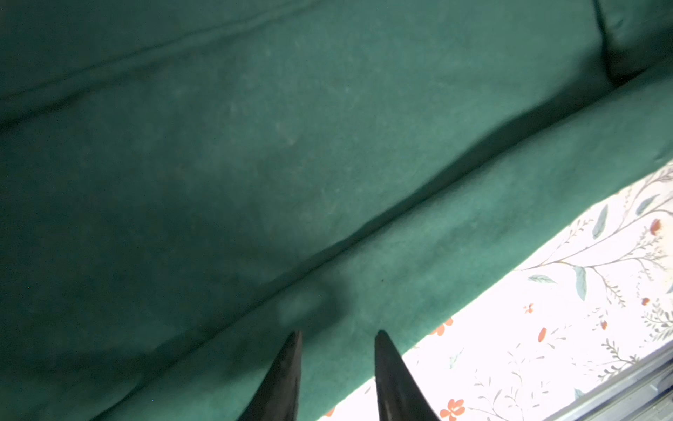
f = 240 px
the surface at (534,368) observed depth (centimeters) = 17.0
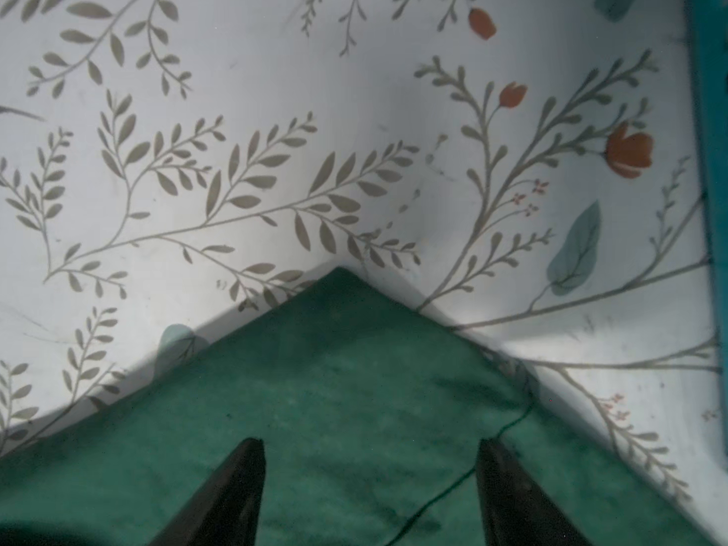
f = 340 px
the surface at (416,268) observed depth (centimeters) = 11.8
